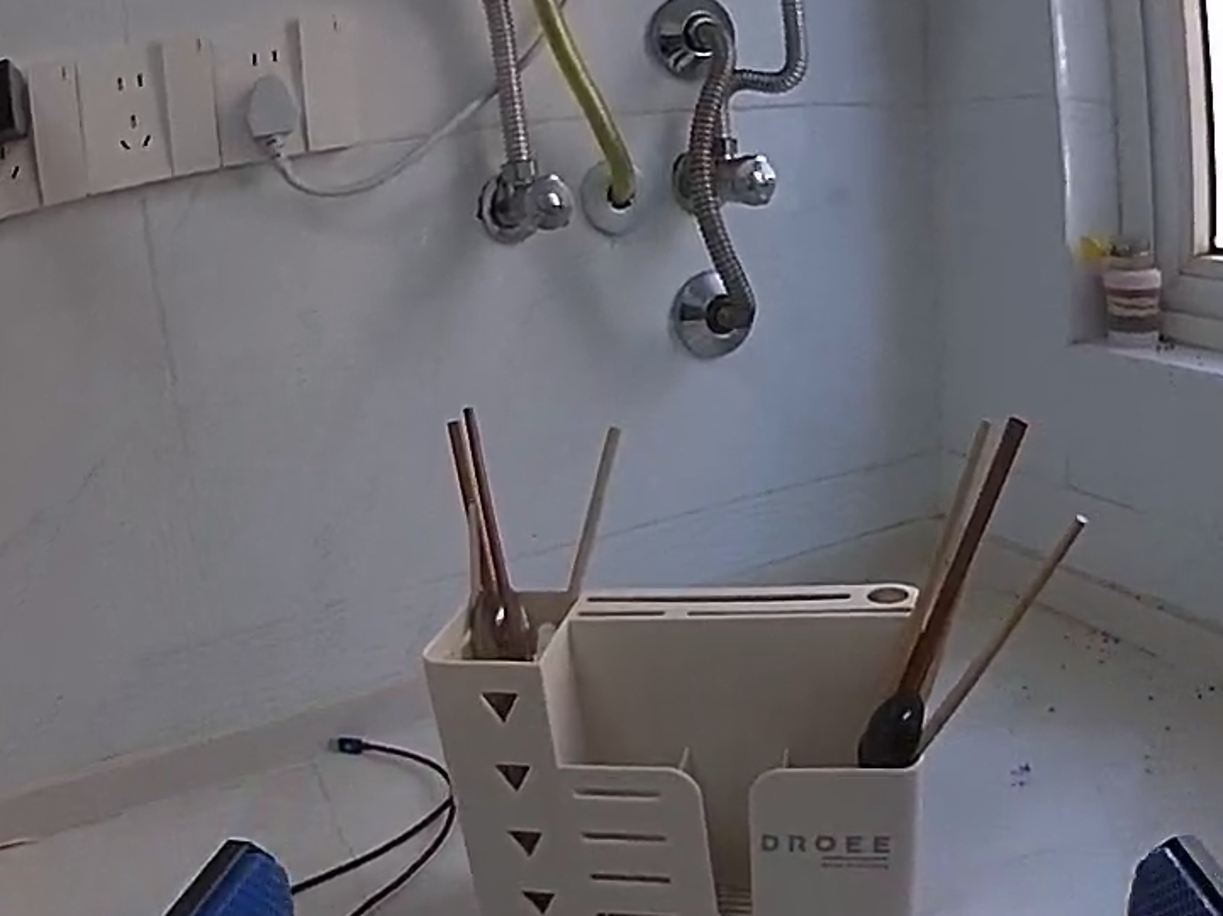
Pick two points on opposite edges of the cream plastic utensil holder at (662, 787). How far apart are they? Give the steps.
Actual size ≈ 20.4 cm
Edge pixels: (454, 786), (919, 777)
Size in pixels = √((919 − 454)² + (786 − 777)²) = 465 px
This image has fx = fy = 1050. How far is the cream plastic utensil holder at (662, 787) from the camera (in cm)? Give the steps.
Depth = focal length × actual size / size in pixels = 1050 × 20.4 / 465 = 46.1 cm
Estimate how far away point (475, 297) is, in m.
0.668
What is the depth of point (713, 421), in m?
0.787
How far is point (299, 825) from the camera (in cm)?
61.1
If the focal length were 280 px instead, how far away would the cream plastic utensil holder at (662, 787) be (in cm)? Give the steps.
Depth = focal length × actual size / size in pixels = 280 × 20.4 / 465 = 12.3 cm
